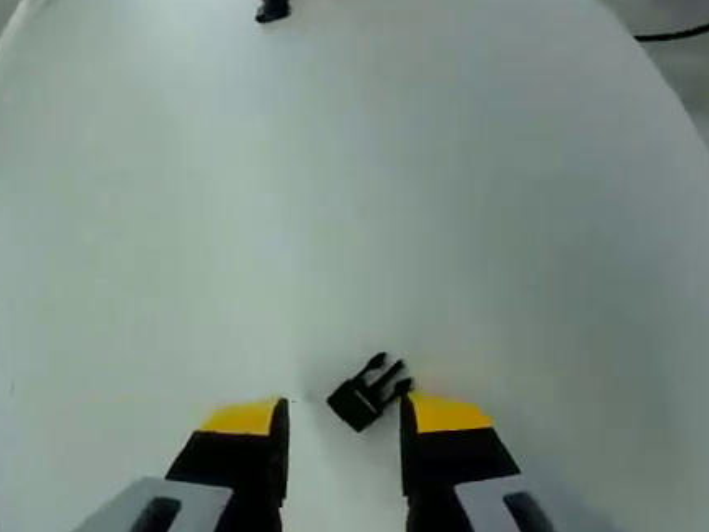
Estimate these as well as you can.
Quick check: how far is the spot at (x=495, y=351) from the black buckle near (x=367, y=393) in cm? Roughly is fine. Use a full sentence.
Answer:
The estimated distance from the black buckle near (x=367, y=393) to the spot at (x=495, y=351) is 5 centimeters.
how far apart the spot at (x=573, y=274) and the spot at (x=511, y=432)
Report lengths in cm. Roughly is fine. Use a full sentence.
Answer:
In the real scene, the spot at (x=573, y=274) and the spot at (x=511, y=432) are separated by 7 centimeters, point to point.
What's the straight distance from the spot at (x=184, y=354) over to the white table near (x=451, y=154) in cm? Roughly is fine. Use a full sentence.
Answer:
The actual distance between the spot at (x=184, y=354) and the white table near (x=451, y=154) is close to 16 centimeters.
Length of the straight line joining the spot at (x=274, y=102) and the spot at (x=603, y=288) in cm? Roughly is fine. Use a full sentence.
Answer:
The actual distance between the spot at (x=274, y=102) and the spot at (x=603, y=288) is close to 18 centimeters.
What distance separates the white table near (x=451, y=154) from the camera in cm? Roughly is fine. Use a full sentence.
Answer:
Seen from the camera, the white table near (x=451, y=154) lies at a depth of 14 centimeters.
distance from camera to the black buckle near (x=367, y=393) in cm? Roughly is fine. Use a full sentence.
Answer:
The distance between the lens and the black buckle near (x=367, y=393) is 13 centimeters.
